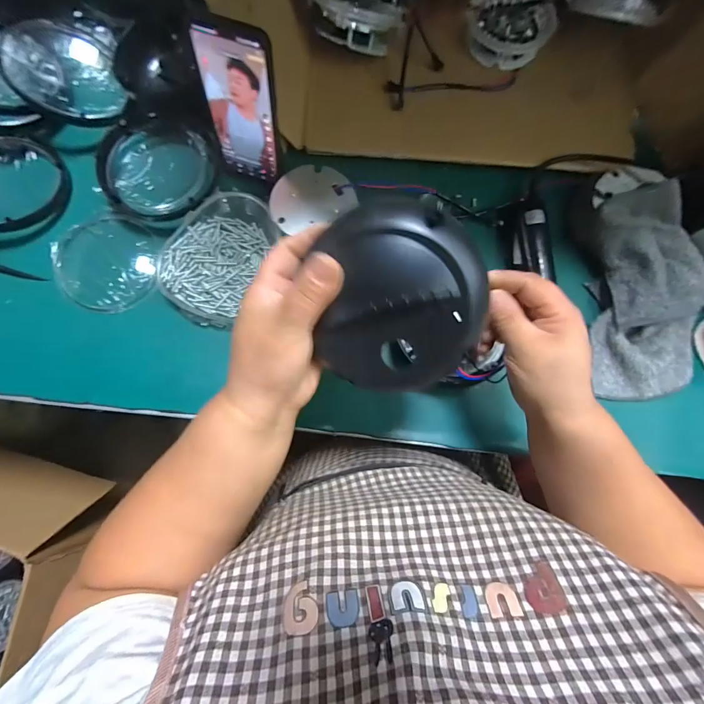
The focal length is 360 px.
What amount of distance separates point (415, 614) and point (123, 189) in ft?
1.729

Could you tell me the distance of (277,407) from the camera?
0.255 m

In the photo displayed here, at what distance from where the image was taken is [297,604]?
21.1 cm

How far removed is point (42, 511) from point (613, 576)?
108.3 centimetres

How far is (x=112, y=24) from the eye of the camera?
1.580ft

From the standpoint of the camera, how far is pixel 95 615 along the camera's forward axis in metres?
0.240

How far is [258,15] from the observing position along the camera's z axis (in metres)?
0.373

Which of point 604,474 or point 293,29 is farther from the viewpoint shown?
point 293,29

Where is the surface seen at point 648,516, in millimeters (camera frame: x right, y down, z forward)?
(234, 129, 286)

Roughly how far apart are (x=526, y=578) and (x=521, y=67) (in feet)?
1.984

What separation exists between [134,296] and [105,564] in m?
0.282

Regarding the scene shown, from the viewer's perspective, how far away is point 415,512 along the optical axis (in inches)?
10.80

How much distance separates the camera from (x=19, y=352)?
0.499 metres

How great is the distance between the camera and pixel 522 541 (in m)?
0.252

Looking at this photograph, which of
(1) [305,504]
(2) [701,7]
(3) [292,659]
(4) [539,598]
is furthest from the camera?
(2) [701,7]

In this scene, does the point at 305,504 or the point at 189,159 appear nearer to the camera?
the point at 305,504

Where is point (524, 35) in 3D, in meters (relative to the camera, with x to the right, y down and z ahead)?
(0.229, -0.422, 0.482)

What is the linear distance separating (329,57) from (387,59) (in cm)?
7.9

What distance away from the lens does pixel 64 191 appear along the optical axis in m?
0.456

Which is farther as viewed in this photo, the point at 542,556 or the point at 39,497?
the point at 39,497

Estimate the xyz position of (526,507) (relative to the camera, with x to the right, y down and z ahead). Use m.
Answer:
(0.136, 0.121, 0.283)

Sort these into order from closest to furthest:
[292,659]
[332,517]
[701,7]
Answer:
[292,659] < [332,517] < [701,7]

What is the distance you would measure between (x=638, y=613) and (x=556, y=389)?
139mm
